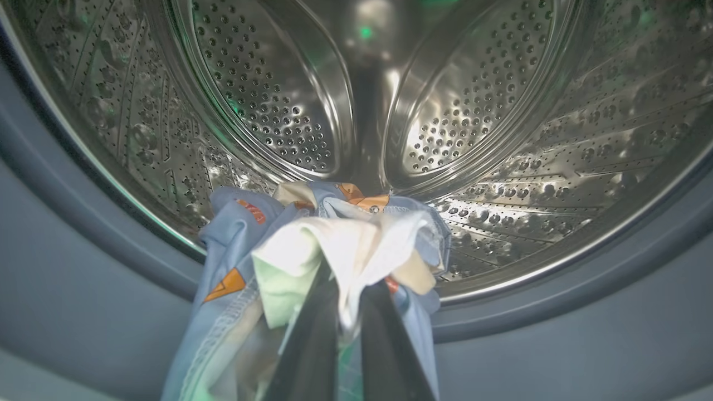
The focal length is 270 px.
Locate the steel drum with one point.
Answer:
(267,89)

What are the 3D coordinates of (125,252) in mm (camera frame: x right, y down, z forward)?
(-104, 26, 122)

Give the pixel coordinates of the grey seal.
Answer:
(83, 262)

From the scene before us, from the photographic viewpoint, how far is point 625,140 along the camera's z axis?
0.26 metres

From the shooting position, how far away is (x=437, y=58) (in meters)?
0.35

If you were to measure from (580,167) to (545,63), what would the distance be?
152 mm

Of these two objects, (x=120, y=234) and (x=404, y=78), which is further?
(x=404, y=78)

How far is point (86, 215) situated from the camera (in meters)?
0.11

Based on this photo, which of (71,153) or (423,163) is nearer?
(71,153)

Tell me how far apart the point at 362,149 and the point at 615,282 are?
0.33 meters

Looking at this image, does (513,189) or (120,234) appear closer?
(120,234)

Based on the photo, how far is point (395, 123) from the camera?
387 mm

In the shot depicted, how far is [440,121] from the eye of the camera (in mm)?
402

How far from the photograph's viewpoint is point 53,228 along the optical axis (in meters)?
0.10

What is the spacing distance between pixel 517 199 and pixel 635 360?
0.854 feet

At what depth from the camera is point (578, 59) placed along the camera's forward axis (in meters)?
0.31

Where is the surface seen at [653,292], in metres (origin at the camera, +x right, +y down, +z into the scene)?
(0.146, 0.048, 0.123)

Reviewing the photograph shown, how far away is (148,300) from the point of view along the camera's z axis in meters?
0.12

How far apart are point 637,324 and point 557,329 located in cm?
3.5
